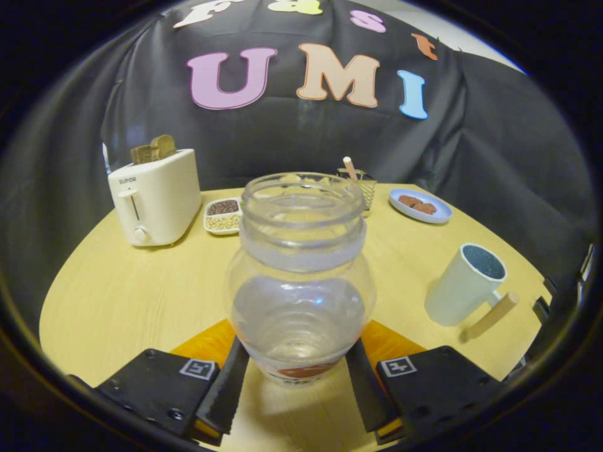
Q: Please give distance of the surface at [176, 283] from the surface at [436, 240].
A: Around 50.5 cm.
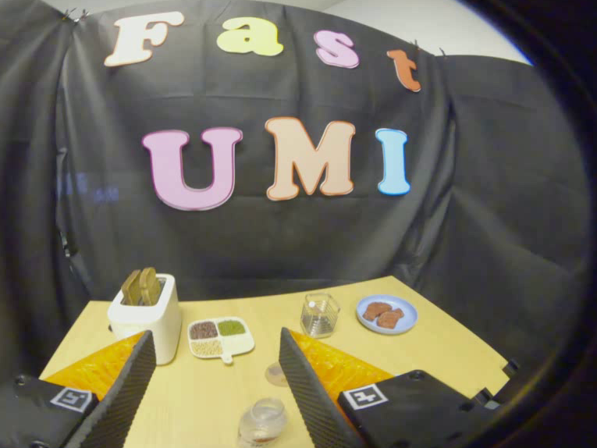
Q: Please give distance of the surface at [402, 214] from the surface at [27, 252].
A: Around 138.0 cm.
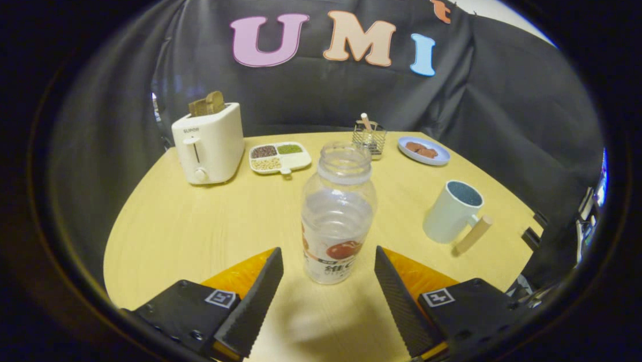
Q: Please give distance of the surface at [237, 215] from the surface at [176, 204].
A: Around 15.7 cm.
